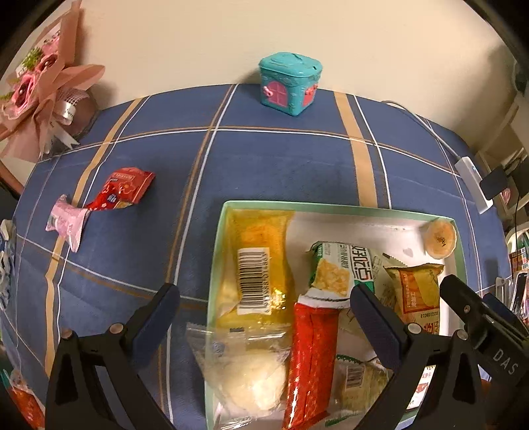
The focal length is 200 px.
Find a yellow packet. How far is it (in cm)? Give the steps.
Position in the image: (258, 258)
Endpoints: (224, 268), (290, 269)
Apparent size = √((290 − 224)² + (269 − 268)²) = 66 px
Actual size ≈ 5.2 cm
Distance from the camera = focal length × actual size / apparent size = 200 × 5.2 / 66 = 15.8 cm
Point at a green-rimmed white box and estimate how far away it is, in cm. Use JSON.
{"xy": [331, 207], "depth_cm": 18.8}
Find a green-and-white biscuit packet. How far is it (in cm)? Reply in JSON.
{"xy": [341, 268], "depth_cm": 15.1}
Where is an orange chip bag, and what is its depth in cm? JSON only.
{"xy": [417, 291], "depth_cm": 12.3}
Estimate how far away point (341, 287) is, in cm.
13.9
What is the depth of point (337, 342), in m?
0.16
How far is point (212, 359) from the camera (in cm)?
12.5
